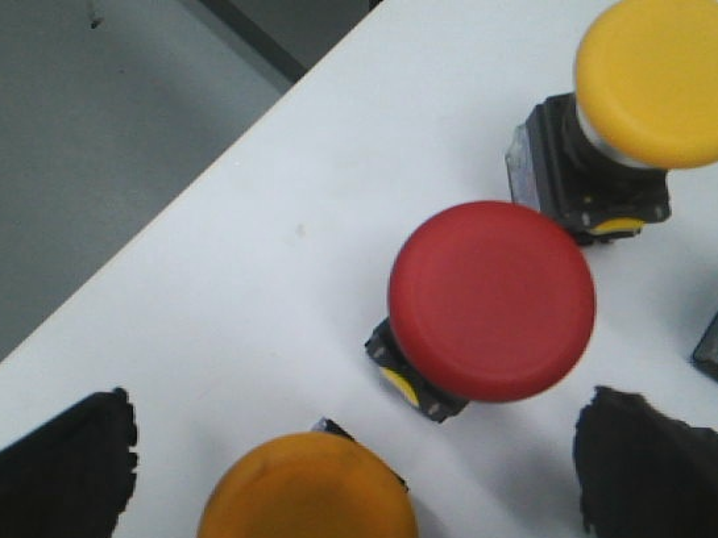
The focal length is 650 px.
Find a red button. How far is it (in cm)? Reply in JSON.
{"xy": [492, 295], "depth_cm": 11.8}
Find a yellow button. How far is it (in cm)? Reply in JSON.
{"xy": [307, 536], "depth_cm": 10.9}
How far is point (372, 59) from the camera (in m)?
0.21
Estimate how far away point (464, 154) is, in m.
0.20
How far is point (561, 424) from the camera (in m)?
0.19
